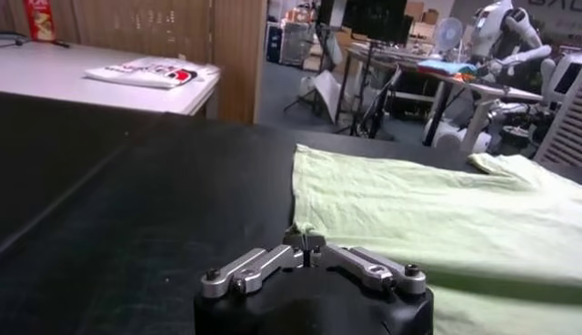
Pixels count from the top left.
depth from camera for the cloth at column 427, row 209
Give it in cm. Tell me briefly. Somewhere near 37.4 cm.
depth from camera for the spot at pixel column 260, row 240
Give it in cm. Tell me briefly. 28.8 cm from the camera.
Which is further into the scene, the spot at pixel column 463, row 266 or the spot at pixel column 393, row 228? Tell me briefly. The spot at pixel column 393, row 228 is more distant.
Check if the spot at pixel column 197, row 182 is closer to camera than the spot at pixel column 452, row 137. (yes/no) yes
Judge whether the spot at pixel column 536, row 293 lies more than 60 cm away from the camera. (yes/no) no
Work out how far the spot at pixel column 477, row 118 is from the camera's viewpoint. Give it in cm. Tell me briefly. About 166.1 cm.
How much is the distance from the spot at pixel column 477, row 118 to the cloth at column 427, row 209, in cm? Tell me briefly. Around 159.0 cm.
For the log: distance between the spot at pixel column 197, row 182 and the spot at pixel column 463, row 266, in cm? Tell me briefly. Looks like 29.6 cm.
